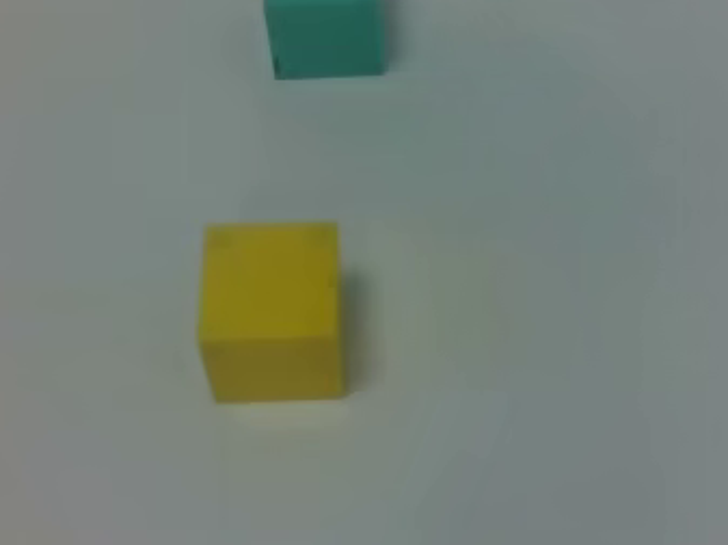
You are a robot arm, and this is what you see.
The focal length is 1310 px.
Depth of the yellow cube from the viewer? Tell me briefly.
Answer: Depth: 36.5cm.
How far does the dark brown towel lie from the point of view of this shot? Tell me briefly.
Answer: I don't see a dark brown towel.
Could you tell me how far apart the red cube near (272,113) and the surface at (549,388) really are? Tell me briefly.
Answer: This photo doesn't show any red cube.
